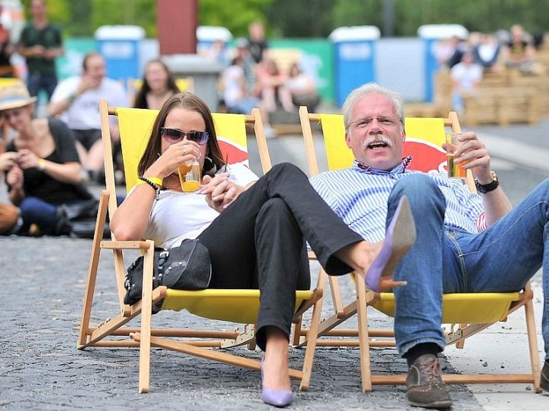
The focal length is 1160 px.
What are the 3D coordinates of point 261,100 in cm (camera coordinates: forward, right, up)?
(2032, -22, 185)

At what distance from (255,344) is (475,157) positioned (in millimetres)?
1175

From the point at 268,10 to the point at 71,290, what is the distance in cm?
5658

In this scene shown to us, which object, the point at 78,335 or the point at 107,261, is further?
the point at 107,261

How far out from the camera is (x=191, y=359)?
4.80 m

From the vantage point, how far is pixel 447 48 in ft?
92.0

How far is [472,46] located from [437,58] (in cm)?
512

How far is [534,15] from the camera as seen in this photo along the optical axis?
5295cm

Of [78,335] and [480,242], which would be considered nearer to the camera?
[480,242]

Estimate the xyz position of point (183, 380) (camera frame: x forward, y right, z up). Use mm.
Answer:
(4334, -339, -655)

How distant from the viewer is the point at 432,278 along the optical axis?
13.1 ft

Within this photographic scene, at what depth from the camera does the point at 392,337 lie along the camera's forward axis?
204 inches

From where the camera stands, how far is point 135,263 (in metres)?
4.37

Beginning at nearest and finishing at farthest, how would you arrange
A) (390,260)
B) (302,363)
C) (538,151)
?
1. (390,260)
2. (302,363)
3. (538,151)

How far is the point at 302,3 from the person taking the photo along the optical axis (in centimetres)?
6144

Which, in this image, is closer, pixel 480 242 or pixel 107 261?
pixel 480 242

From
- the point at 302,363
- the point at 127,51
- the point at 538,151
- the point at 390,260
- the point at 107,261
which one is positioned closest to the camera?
the point at 390,260

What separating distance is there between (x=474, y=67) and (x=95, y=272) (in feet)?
63.1

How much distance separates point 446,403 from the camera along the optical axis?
389 centimetres

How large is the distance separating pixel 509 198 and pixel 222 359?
241 inches

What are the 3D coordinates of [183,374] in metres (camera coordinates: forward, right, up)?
(4.46, -0.35, -0.65)

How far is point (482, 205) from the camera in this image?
15.8 ft

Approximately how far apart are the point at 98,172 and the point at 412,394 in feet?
24.3
